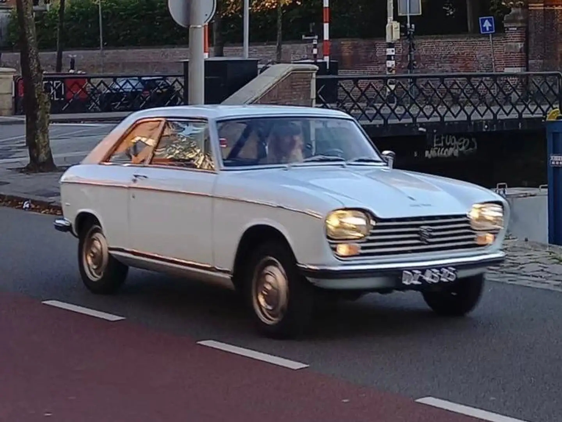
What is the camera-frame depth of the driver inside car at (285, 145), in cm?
909.4
